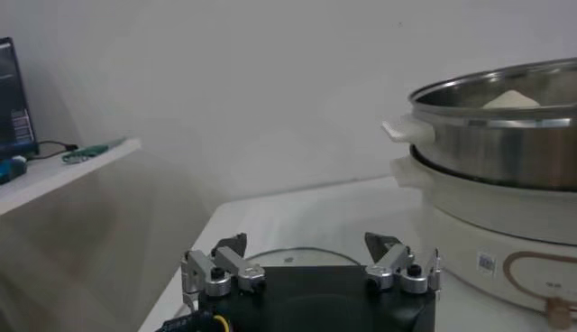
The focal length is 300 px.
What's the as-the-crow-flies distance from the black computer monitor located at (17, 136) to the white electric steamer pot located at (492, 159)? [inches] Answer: About 35.5 in.
